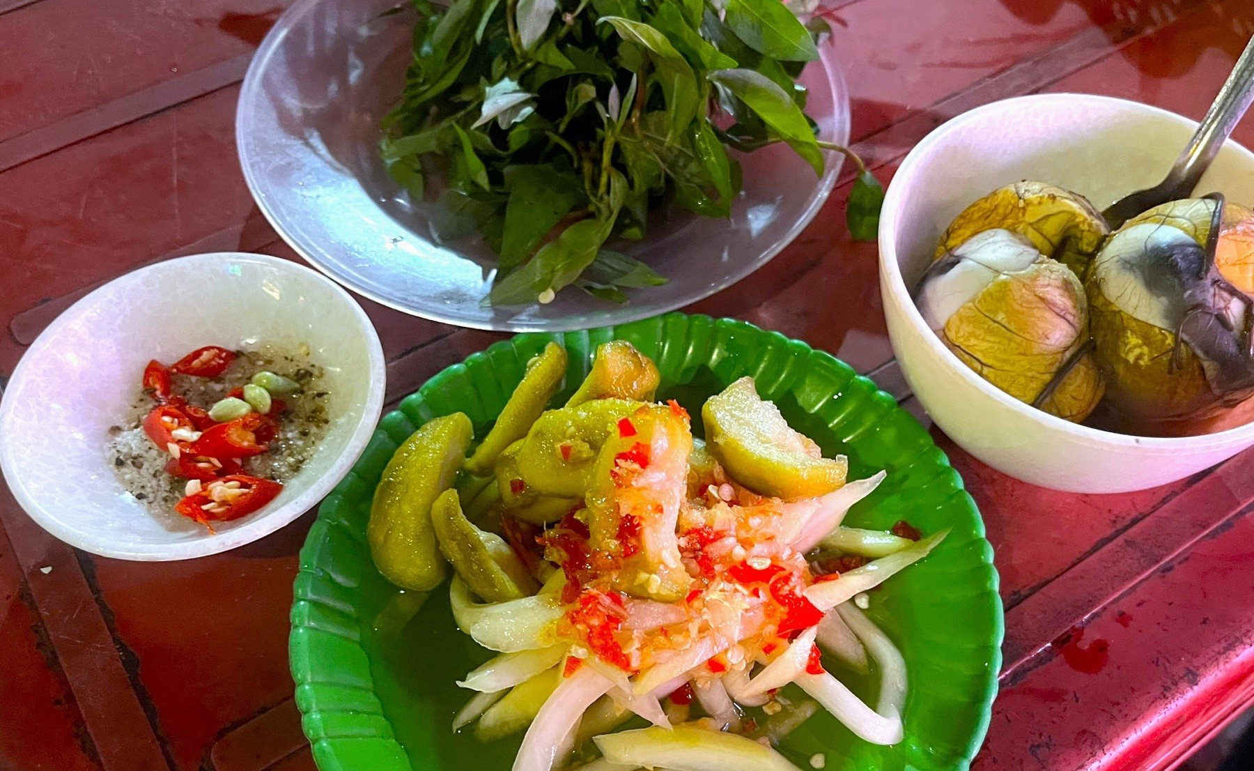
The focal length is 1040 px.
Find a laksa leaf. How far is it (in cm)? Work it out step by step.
Location: (562, 255)
Endpoints: (490, 304), (626, 186)
Size in pixels = √((626 - 490)² + (304 - 186)²) = 180 px
Real size ≈ 5.7 cm
Depth = focal length · real size / size in pixels = 1040 · 5.7 / 180 = 32.9 cm
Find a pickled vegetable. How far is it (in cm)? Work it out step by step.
Location: (642, 500)
Endpoints: (639, 595), (647, 404)
Size in pixels = √((647 - 639)² + (595 - 404)²) = 191 px
Real size ≈ 4.7 cm
Depth = focal length · real size / size in pixels = 1040 · 4.7 / 191 = 25.6 cm
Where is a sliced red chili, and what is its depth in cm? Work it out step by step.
Location: (228, 499)
Endpoints: (175, 510), (282, 486)
Size in pixels = √((282 - 175)² + (510 - 486)²) = 110 px
Real size ≈ 3.1 cm
Depth = focal length · real size / size in pixels = 1040 · 3.1 / 110 = 29.3 cm
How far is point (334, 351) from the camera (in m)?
0.327
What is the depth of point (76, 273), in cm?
36.6
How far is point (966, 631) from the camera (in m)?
0.273
